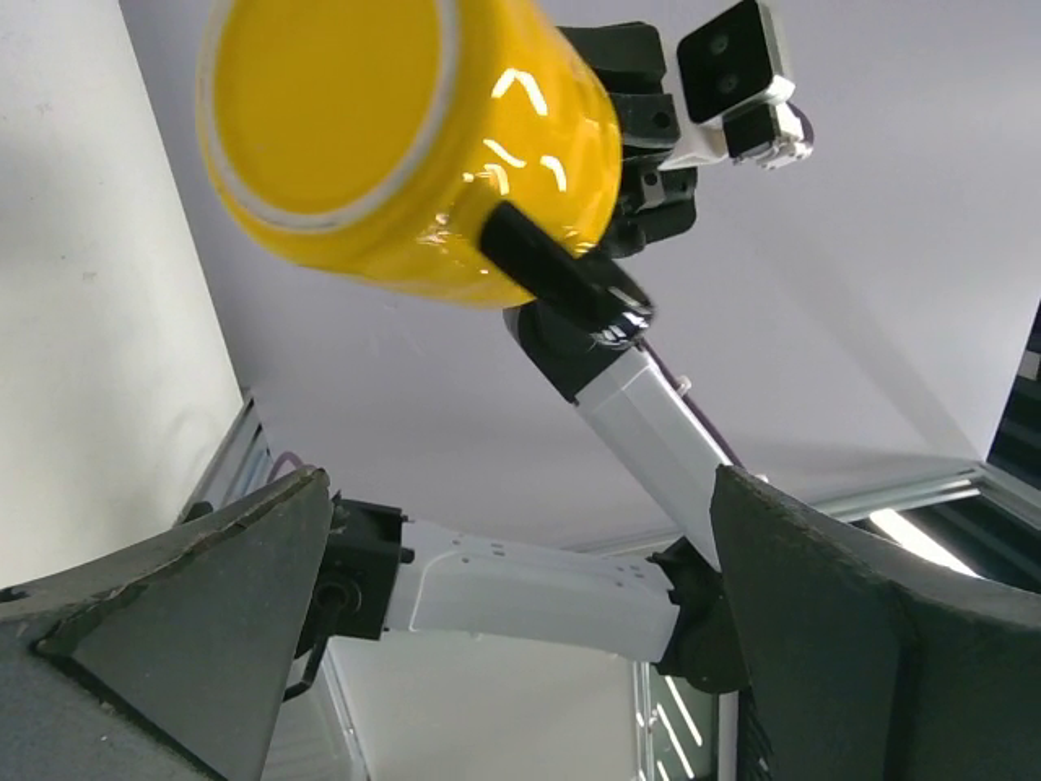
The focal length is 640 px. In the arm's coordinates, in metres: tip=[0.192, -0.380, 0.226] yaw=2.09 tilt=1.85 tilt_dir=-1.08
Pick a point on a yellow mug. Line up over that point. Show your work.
Yellow mug: pixel (370, 129)
Going straight down, the gripper lands: left of the image
Offset right in the image ≈ -0.051 m (as if seen from straight overhead; perspective puts the point's pixel right of the landing spot)
Offset up in the image ≈ -0.061 m
Image right, in the arm's axes = (cos(yaw), sin(yaw)) = (cos(2.09), sin(2.09)) = (-0.496, 0.868)
Image up, in the arm's axes = (-sin(yaw), cos(yaw)) = (-0.868, -0.496)
Move = offset right × image right + offset up × image up = -0.051 × (-0.496, 0.868) + (-0.061) × (-0.868, -0.496) = (0.078, -0.014) m
Target = tip + move = (0.192, -0.380) + (0.078, -0.014) = (0.270, -0.394) m
Distance to move = √(0.078² + (-0.014)²) = 0.079 m
Lined up before the move (within 0.02 m)? 0.079 ≥ 0.02, so no
